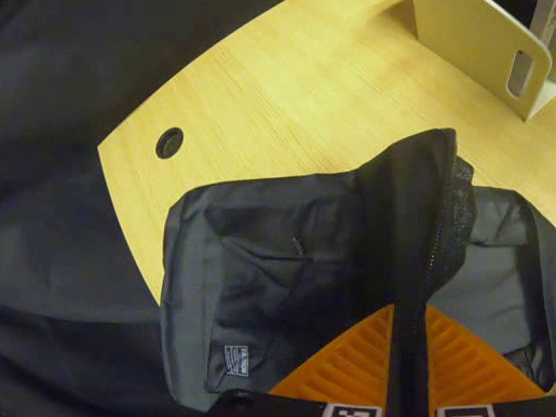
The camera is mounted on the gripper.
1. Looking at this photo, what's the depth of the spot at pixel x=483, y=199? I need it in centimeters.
About 31.2 centimeters
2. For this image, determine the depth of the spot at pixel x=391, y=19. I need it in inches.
About 17.7 inches
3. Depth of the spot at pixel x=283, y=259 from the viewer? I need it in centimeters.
About 37.1 centimeters
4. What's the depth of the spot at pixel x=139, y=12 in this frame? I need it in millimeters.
About 423 millimeters
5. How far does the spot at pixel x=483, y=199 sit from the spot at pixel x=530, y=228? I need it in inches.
About 2.5 inches
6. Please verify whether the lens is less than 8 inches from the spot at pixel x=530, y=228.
No
